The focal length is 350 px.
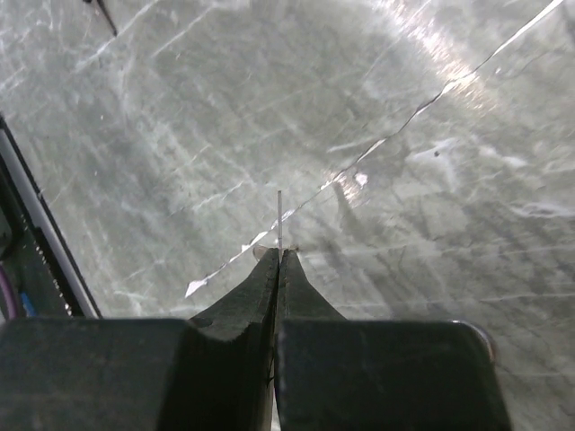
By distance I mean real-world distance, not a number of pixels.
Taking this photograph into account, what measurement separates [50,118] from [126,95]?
4.03 inches

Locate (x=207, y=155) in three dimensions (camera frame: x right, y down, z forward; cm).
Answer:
(-5.4, -3.6, 22.1)

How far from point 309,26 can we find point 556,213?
0.141 metres

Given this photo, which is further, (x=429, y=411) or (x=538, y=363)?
(x=538, y=363)

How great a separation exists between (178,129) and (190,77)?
34 mm

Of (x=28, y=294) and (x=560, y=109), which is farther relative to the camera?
(x=28, y=294)

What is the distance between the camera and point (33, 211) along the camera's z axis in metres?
0.345

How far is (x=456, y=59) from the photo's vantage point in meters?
0.148

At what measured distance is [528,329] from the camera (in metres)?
0.149

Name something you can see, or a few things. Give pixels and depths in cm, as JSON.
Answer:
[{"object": "key", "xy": [279, 220], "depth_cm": 20.2}]

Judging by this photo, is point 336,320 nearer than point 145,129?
Yes

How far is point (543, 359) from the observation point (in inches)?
5.82

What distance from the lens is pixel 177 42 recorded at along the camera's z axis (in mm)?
221

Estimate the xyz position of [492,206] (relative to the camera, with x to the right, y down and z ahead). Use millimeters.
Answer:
(85, -3, 149)

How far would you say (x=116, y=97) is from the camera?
0.839ft

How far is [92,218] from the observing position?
290 mm

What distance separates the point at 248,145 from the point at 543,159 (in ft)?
0.469

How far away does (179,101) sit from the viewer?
0.227 metres
